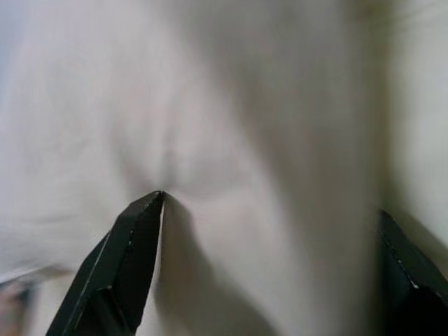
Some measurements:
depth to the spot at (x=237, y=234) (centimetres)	8
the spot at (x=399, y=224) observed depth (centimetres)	9
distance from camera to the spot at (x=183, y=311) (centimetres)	10
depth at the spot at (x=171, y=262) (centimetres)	10
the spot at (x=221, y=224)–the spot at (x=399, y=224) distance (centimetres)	5
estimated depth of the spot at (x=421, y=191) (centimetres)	8
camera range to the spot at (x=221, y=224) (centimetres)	9
